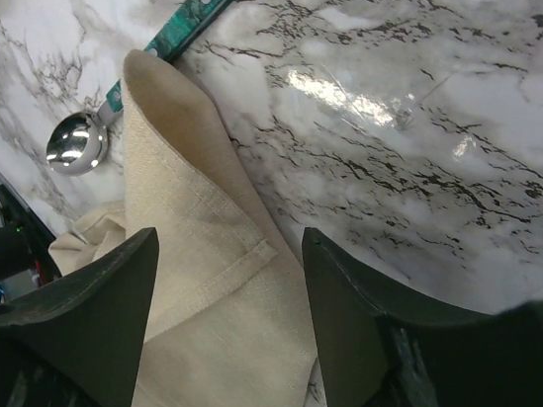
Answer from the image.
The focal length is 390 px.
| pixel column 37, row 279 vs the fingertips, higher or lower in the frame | lower |
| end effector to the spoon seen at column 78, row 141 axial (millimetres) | 111 |
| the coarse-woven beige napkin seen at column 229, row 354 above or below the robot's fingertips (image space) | below |
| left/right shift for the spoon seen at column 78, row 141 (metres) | 0.105 left |
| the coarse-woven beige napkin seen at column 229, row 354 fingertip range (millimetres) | 92 |
